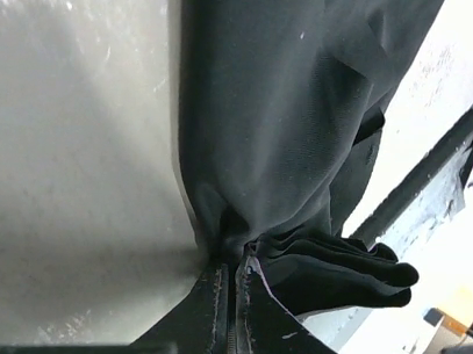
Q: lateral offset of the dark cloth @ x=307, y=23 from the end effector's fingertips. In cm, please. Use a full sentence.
Seen from the wrist camera, the dark cloth @ x=307, y=23 is offset from the fingertips by 1.8 cm to the right.
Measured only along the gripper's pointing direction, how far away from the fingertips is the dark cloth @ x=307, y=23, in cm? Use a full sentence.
Ignoring sideways offset, the dark cloth @ x=307, y=23 is ahead of the fingertips along the tool axis by 2.3 cm.
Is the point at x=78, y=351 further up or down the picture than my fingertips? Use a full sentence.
The point at x=78, y=351 is further down in the picture.
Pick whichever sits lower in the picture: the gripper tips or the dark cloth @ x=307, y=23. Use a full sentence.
In the picture, the gripper tips appear lower than the dark cloth @ x=307, y=23.
